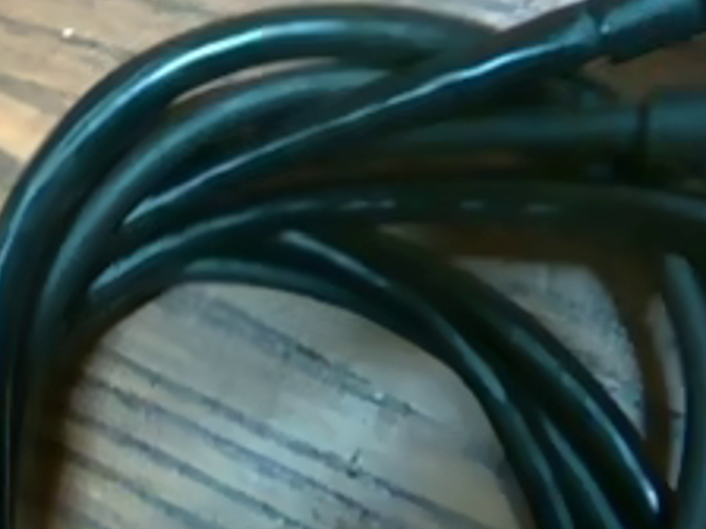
1. Quick one: depth of the surface at 288,168?
approx. 10 centimeters
2. Let me know the depth of the surface at 190,473.
approx. 11 centimeters
3. Estimate the camera's range to the surface at 294,473.
approx. 11 centimeters
4. how far is the surface at 89,414 from the surface at 288,168 in real life
approx. 4 centimeters
5. Please report the distance between the lens and the surface at 89,111.
approx. 10 centimeters
